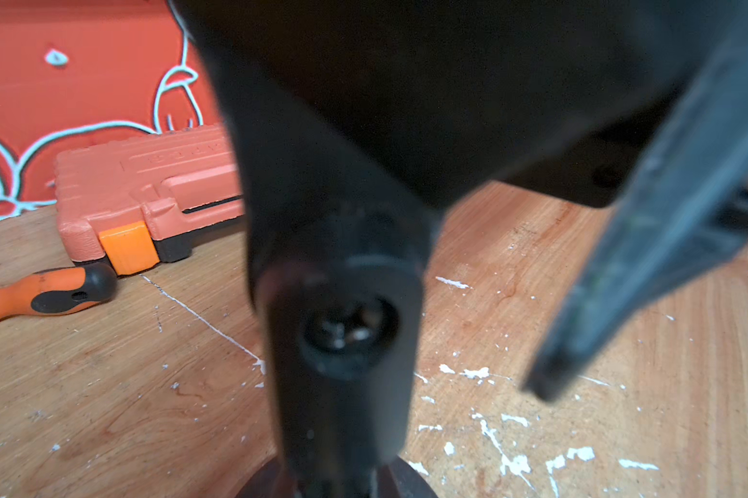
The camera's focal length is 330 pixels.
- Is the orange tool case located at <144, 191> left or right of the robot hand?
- left
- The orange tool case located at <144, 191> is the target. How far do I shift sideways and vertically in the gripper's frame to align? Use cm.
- 17.1 cm left; 2.3 cm up
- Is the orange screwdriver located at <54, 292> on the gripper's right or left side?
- left
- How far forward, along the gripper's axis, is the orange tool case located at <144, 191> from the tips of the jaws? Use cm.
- roughly 23.1 cm
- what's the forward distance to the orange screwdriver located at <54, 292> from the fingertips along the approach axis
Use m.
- roughly 0.148 m
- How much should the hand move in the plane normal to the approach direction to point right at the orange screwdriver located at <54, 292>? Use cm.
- 20.7 cm left; 2.8 cm down
